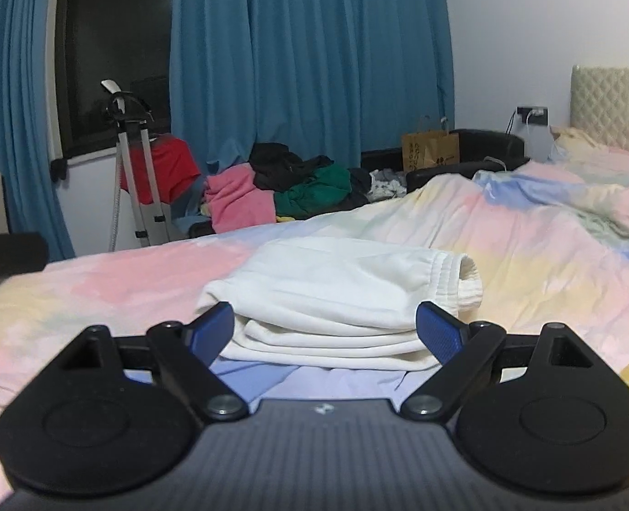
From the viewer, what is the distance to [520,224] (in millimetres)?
640

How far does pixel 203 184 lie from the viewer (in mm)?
1469

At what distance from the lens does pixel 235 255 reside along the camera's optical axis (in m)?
0.649

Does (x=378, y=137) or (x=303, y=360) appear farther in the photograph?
(x=378, y=137)

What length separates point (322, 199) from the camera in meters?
1.236

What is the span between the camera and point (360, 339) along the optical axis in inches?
14.92

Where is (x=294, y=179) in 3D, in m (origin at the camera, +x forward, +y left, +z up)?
(1.388, 0.084, 0.316)

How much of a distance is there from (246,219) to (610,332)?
120.1 cm

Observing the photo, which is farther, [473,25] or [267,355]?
[473,25]

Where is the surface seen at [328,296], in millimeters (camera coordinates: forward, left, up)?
(409, -17, -49)

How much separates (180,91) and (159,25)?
1.684 feet

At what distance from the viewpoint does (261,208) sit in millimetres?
1310

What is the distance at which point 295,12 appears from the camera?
1.370 meters

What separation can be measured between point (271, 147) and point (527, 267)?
1.316 metres

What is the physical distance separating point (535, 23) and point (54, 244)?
2818mm

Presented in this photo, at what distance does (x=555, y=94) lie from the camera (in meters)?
1.131

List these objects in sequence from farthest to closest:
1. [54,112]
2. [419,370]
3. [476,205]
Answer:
[54,112] → [476,205] → [419,370]

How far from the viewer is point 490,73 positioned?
4.640ft

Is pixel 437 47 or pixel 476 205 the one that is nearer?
pixel 476 205

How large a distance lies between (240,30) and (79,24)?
1070 millimetres

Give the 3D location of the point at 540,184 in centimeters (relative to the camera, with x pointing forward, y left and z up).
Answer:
(78.5, -63.3, 19.1)

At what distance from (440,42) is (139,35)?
1.700 meters

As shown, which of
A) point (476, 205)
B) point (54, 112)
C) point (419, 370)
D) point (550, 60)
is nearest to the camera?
point (419, 370)
